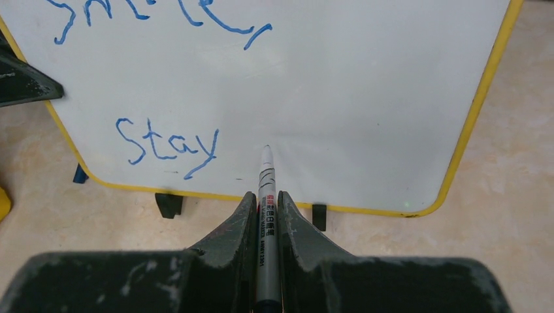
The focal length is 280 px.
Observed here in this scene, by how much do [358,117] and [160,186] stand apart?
21.0 cm

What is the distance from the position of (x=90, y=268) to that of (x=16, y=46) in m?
0.298

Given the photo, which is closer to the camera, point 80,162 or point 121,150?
point 121,150

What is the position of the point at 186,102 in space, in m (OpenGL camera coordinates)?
(-0.074, 0.045, -0.230)

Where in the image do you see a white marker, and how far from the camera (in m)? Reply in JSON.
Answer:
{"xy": [266, 189], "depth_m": 0.144}

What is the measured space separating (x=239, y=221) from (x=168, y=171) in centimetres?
20.6

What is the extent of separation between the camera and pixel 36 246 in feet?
1.053

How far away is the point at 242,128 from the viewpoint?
233 millimetres

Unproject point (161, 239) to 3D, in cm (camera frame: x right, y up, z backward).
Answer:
(-12.5, -8.8, -30.4)

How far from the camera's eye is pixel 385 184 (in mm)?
235

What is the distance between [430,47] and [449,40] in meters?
0.010

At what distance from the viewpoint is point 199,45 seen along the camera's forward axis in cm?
19.9

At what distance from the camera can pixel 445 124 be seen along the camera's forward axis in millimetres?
195

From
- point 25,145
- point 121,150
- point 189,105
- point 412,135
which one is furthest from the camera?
point 25,145

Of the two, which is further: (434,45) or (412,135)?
(412,135)

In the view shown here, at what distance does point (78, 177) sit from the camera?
0.331 m

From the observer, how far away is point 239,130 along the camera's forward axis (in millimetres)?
235

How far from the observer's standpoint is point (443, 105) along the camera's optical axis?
7.40 inches
